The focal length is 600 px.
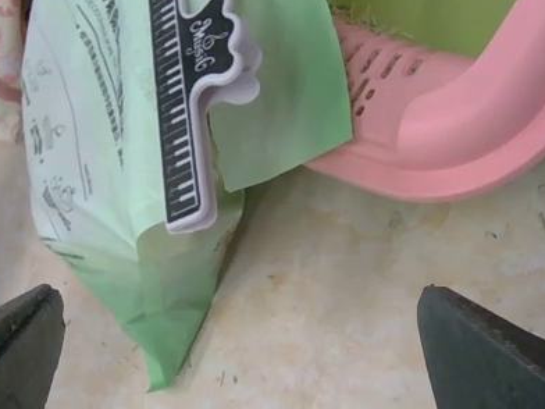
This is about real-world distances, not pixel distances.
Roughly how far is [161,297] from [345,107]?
17.4cm

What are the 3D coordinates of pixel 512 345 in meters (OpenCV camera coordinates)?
(0.040, 0.024, 0.102)

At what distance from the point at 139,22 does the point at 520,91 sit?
0.17 metres

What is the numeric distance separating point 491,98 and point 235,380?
245 mm

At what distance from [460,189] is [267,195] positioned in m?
0.19

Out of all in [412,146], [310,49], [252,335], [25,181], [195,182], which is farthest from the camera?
[25,181]

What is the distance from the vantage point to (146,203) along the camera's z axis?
0.789 feet

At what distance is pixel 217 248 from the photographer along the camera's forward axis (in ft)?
1.27

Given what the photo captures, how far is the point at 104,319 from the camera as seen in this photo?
48.3cm

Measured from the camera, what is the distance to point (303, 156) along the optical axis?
0.974 ft

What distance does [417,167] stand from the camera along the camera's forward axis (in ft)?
0.87

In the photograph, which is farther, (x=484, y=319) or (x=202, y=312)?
(x=202, y=312)

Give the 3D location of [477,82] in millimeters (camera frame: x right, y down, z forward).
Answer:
(83, -49, 245)

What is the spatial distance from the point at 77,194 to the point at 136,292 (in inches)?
3.35

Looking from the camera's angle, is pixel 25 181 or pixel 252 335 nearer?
pixel 252 335

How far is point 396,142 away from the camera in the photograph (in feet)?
0.88

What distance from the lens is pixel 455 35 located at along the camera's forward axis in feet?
1.24

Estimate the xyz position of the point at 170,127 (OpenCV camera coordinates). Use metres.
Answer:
(-0.041, -0.031, 0.243)

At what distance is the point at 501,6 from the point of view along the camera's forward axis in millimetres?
367

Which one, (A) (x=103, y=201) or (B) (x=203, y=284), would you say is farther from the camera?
(B) (x=203, y=284)

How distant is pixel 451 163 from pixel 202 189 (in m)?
0.11

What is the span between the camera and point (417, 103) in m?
0.26

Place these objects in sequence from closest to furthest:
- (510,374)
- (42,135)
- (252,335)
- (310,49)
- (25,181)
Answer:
(510,374) < (310,49) < (42,135) < (252,335) < (25,181)
